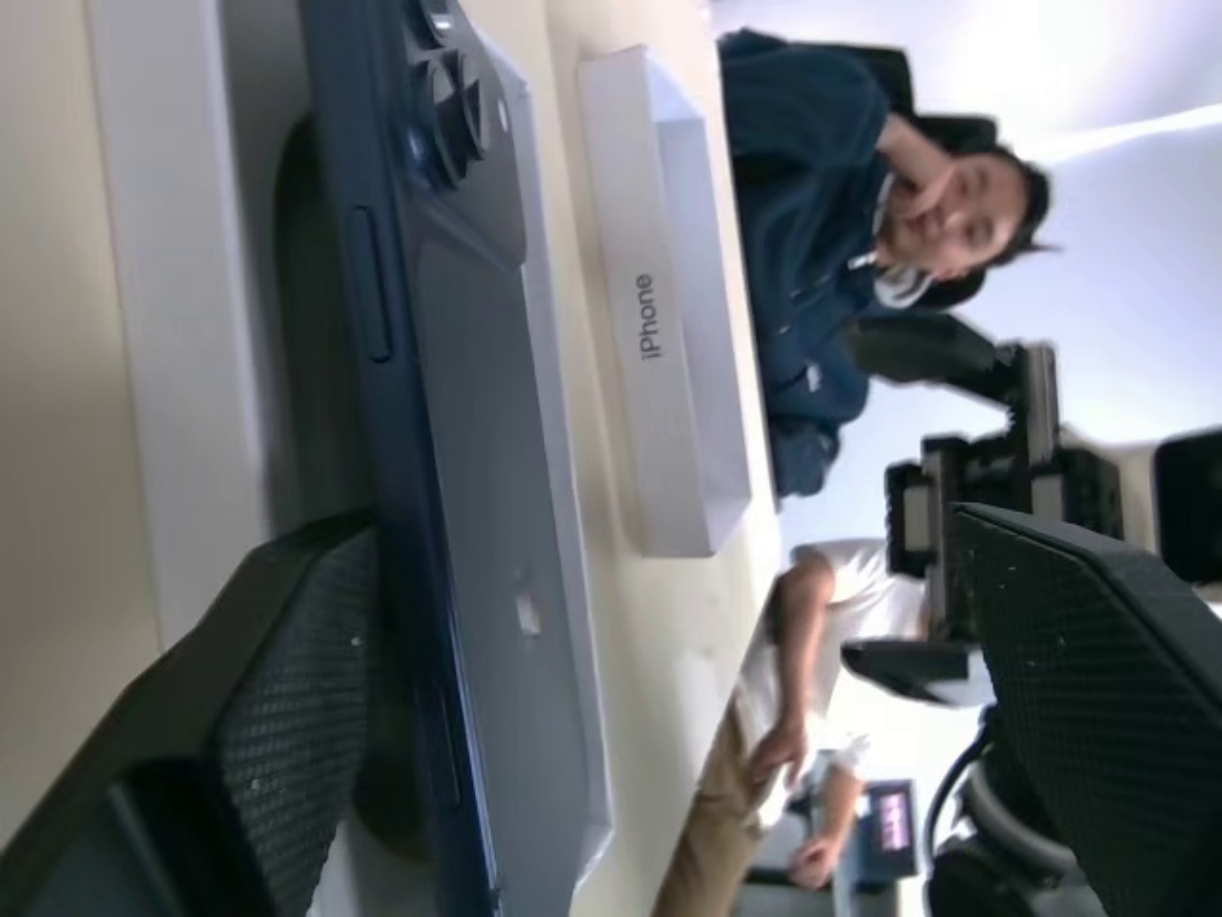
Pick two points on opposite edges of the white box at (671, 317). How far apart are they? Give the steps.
Physical size ≈ 20.8 cm
Edges: (634, 48), (704, 555)
Size in the image = √((704 − 634)² + (555 − 48)²) = 512 px
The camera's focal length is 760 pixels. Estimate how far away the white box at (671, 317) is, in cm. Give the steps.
Distance from the camera = focal length × physical size / size in the image = 760 × 20.8 / 512 = 30.9 cm
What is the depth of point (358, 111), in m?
0.084
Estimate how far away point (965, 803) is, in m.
0.336
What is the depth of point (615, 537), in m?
0.282
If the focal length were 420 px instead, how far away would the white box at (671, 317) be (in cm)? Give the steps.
Distance from the camera = focal length × physical size / size in the image = 420 × 20.8 / 512 = 17.1 cm
